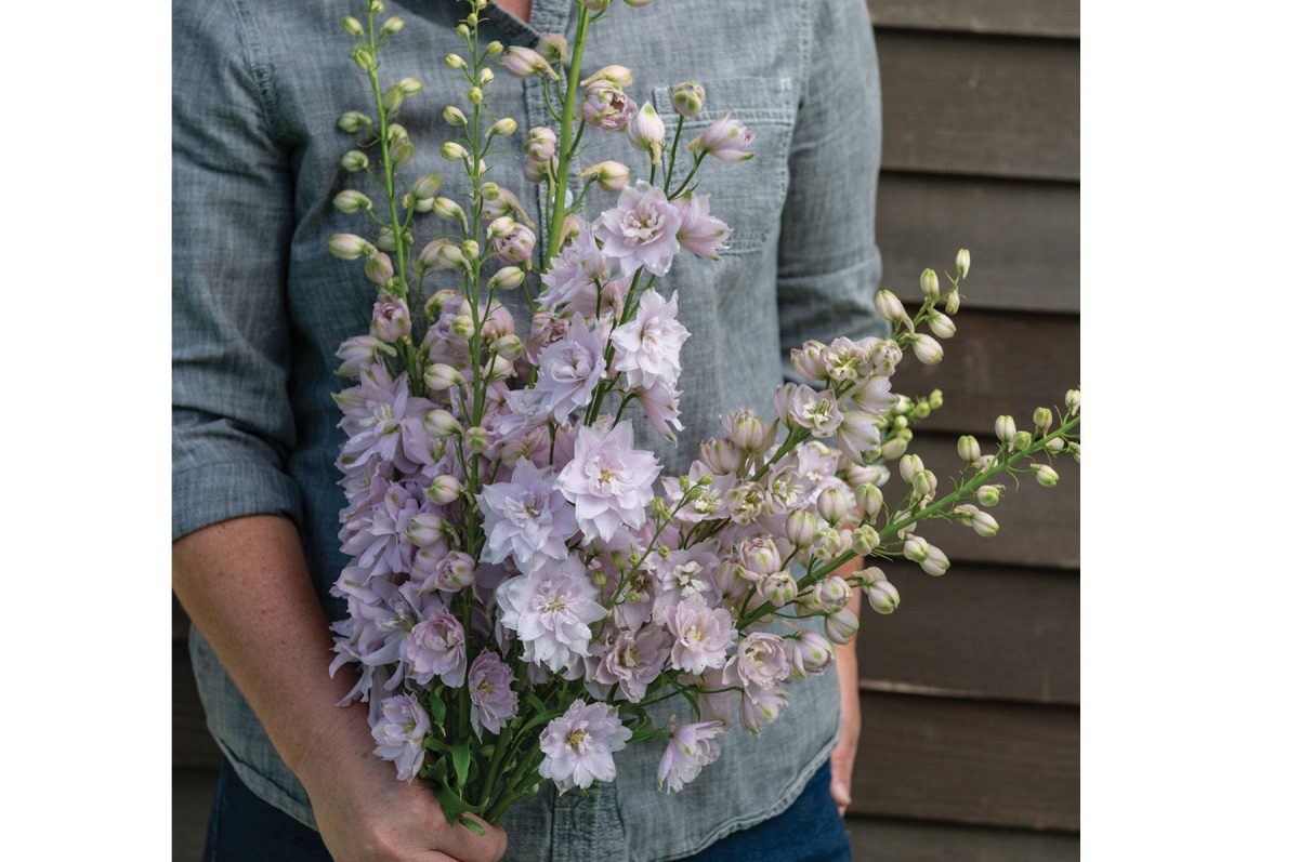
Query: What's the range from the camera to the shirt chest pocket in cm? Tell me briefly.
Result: The shirt chest pocket sits about 155 centimeters away.
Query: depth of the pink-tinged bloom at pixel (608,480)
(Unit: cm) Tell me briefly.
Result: Estimated at 116 centimeters.
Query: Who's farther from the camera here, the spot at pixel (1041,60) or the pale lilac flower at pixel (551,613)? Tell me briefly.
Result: Farther: the spot at pixel (1041,60)
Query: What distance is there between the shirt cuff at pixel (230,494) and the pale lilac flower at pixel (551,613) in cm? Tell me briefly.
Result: roughly 40 centimeters
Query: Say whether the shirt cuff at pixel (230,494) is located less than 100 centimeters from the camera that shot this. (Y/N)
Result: N
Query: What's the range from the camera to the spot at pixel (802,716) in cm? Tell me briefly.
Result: 163 centimeters from the camera.
